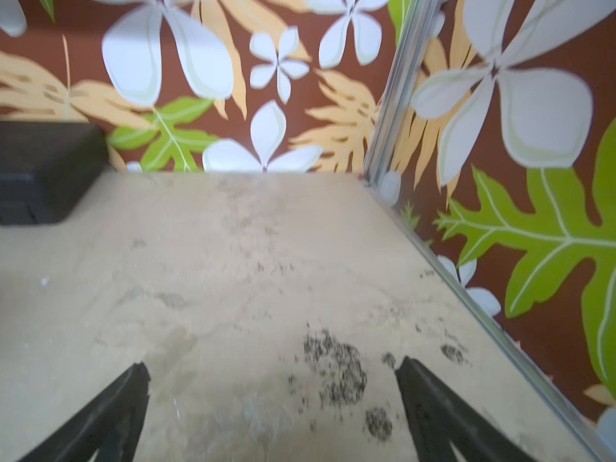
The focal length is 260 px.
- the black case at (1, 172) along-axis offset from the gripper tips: 20 cm.
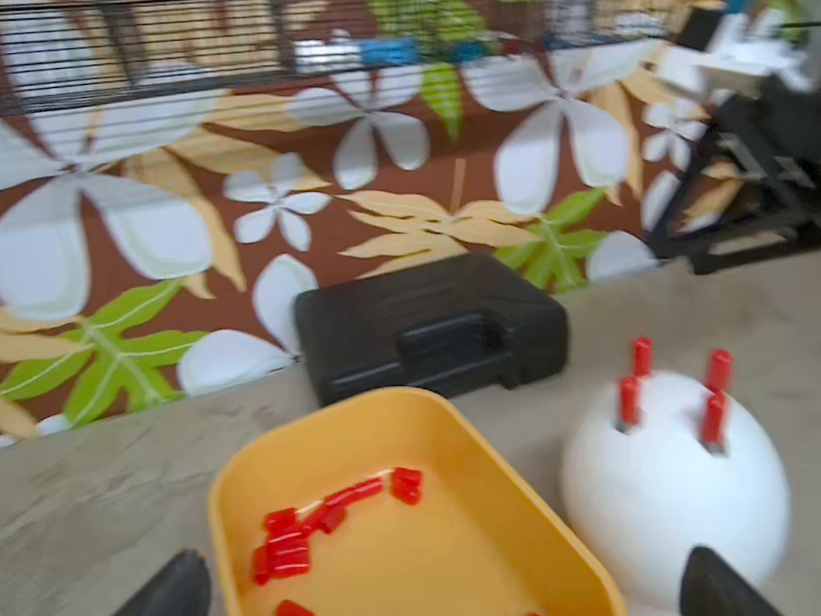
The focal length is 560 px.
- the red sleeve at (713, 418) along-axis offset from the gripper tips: 15 cm.
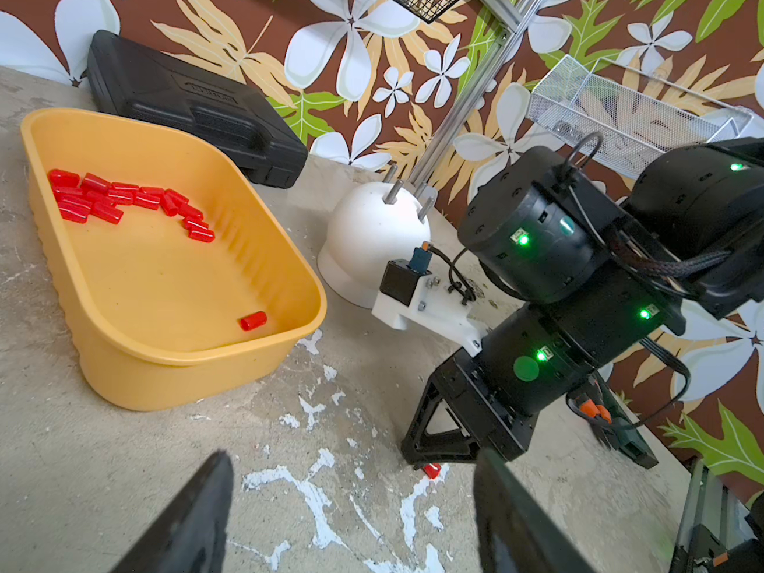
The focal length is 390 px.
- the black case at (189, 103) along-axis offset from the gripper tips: 41 cm.
